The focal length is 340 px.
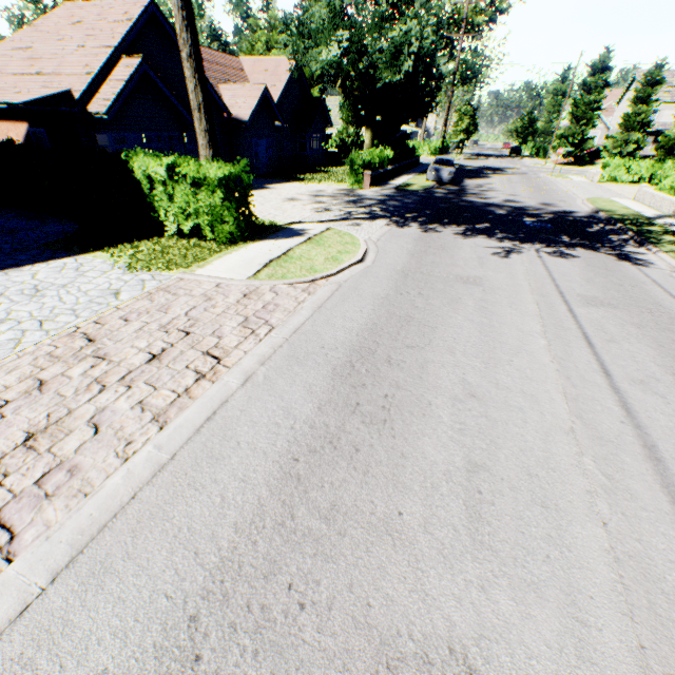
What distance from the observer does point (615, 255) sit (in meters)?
11.1

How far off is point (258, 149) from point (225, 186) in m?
17.9

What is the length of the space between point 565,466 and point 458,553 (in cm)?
181

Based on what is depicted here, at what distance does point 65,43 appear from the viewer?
50.4ft

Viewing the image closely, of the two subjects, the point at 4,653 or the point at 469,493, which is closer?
the point at 4,653

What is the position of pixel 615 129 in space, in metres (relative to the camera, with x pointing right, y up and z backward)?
(47.79, 35.82, -58.03)

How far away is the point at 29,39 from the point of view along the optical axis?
1625 cm

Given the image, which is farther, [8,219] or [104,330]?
[8,219]

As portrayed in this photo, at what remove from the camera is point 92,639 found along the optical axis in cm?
240

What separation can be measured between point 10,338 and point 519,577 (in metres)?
7.74

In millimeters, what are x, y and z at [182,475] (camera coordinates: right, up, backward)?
(-1623, -1446, -3545)

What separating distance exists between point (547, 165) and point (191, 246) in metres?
52.0

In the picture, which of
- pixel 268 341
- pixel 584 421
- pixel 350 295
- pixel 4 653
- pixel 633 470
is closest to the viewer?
pixel 4 653

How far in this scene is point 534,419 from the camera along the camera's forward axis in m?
4.48

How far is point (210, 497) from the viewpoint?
3.35 meters

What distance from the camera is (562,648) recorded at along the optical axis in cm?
249

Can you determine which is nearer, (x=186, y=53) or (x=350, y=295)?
(x=350, y=295)

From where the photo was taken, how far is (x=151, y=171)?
9656 mm

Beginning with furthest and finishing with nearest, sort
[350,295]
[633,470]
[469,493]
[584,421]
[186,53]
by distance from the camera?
[186,53]
[350,295]
[584,421]
[633,470]
[469,493]

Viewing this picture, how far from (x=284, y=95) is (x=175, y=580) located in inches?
1305

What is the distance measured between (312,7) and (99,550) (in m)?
31.9

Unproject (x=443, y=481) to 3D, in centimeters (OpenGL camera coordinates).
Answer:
(114, -154, -362)

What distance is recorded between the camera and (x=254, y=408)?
4.41 m
